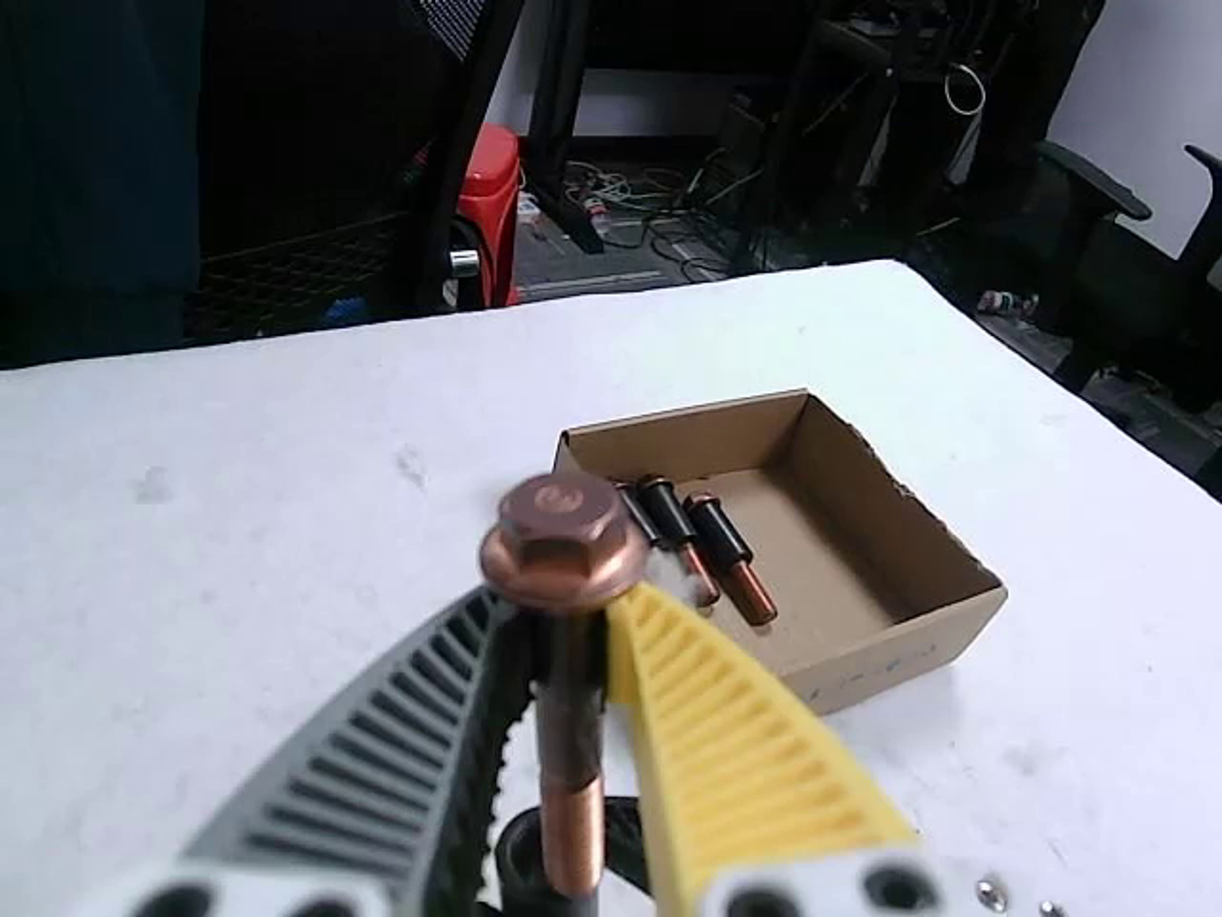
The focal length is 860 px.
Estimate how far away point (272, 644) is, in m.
0.343
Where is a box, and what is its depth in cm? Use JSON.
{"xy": [881, 593], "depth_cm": 42.7}
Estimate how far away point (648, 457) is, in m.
0.426
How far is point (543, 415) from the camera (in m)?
0.493
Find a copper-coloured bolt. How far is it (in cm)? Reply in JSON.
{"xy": [562, 553], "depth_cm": 10.8}
